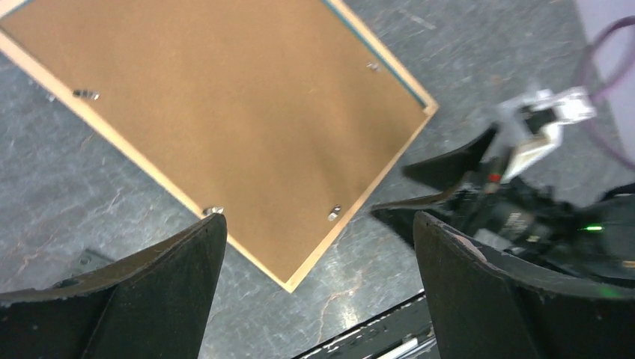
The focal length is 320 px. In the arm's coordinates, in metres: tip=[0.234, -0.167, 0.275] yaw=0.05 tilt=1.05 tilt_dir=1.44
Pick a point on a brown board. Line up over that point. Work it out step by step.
Brown board: at (260, 105)
Where the gripper would land: (260, 224)
Gap right in the image: about -0.003 m
Gap up in the image: about 0.145 m
Image right, in the arm's axes = (cos(yaw), sin(yaw)) = (cos(0.05), sin(0.05)) = (0.999, 0.050)
Image up, in the arm's axes = (-sin(yaw), cos(yaw)) = (-0.050, 0.999)
Move = gap right * image right + gap up * image up = -0.003 * (0.999, 0.050) + 0.145 * (-0.050, 0.999) = (-0.010, 0.145) m
Goal = tip + move = (0.234, -0.167) + (-0.010, 0.145) = (0.224, -0.022) m
Length of the move = sqrt((-0.010)^2 + 0.145^2) = 0.145 m
Lined up before the move (within 0.02 m)? 0.145 >= 0.02, so no
